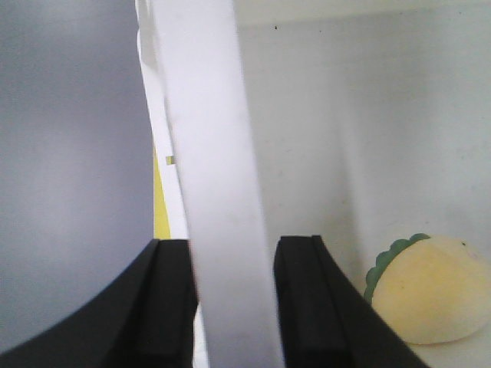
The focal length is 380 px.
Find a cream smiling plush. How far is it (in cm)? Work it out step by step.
Location: (428, 285)
Edges: (427, 235), (427, 343)
Apparent size = 343 - 235 = 108 px
Real size ~ 7.2 cm
Depth = focal length * real size / apparent size = 380 * 7.2 / 108 = 25.3 cm
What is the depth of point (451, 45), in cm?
32.7
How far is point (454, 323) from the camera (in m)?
0.233
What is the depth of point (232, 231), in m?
0.073
